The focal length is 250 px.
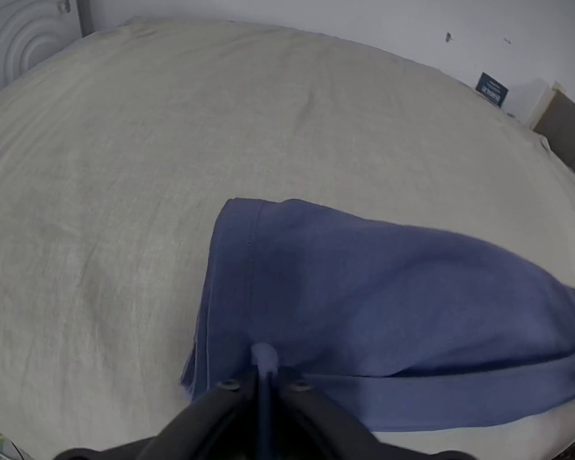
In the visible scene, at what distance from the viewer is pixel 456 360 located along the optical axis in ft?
0.415

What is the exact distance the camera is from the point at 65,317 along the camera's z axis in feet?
0.341

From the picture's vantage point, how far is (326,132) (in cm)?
24.8

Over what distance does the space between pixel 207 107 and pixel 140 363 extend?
0.811 feet

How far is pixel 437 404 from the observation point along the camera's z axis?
0.105 m

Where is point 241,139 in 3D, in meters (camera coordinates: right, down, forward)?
(-0.040, -0.082, 0.217)

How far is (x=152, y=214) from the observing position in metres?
0.156

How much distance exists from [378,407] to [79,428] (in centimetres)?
16.0

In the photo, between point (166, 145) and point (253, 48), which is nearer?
point (166, 145)

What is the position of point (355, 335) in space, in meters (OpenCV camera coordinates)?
(0.038, 0.057, 0.128)

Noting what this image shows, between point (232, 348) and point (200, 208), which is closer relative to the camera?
point (232, 348)

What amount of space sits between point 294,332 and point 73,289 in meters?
0.136

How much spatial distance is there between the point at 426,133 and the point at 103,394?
16.93 inches

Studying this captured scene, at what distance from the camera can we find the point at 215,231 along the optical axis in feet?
0.491

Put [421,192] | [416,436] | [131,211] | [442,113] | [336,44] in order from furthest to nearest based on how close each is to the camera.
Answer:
[336,44], [442,113], [421,192], [131,211], [416,436]

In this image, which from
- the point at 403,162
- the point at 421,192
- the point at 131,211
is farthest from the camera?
the point at 403,162

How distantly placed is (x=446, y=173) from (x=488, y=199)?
0.072m

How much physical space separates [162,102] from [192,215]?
0.181 meters

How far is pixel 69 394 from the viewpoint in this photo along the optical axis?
3.18 inches

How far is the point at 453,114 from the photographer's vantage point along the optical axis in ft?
1.380

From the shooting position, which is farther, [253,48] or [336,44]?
[336,44]

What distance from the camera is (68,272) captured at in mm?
120

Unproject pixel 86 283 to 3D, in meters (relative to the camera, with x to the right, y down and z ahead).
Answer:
(-0.122, 0.029, 0.119)
